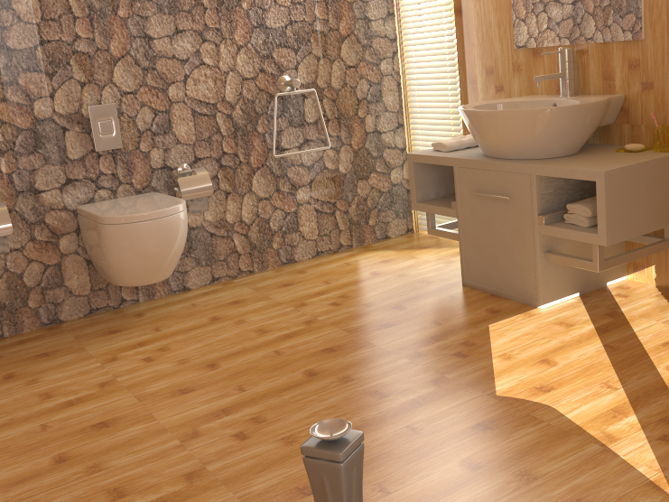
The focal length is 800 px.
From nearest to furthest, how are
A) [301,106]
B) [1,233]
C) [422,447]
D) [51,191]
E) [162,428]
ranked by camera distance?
[422,447] → [162,428] → [1,233] → [51,191] → [301,106]

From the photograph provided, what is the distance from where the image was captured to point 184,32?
3684mm

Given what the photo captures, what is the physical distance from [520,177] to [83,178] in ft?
6.19

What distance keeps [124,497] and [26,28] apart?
6.97 ft

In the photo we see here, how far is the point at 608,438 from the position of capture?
2.10 meters

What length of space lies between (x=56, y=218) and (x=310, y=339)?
1.30 meters

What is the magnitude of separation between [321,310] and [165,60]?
1353mm

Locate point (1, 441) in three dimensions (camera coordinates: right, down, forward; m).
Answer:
(-1.02, 0.59, 2.51)

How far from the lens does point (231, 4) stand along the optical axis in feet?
12.4

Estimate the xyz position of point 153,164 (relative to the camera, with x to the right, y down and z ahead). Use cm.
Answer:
(-83, -40, 371)

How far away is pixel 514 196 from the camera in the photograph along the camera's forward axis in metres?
3.11

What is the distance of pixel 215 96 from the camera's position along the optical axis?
12.5 ft

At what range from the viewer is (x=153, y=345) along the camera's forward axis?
10.5 feet

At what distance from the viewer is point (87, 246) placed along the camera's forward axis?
3.55 m

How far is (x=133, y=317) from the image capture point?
11.8 ft

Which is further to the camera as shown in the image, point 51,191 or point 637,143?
point 51,191

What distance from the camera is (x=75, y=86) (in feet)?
11.4

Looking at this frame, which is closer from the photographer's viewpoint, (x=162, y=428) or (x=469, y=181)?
(x=162, y=428)

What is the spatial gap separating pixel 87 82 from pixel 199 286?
1.08 metres

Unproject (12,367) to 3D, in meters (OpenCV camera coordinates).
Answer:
(-1.24, 0.45, 3.14)

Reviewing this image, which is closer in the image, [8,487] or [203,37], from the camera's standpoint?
[8,487]

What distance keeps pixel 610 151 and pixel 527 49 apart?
0.71 m

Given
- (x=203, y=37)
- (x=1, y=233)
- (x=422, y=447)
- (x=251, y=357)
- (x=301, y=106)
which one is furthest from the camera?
(x=301, y=106)
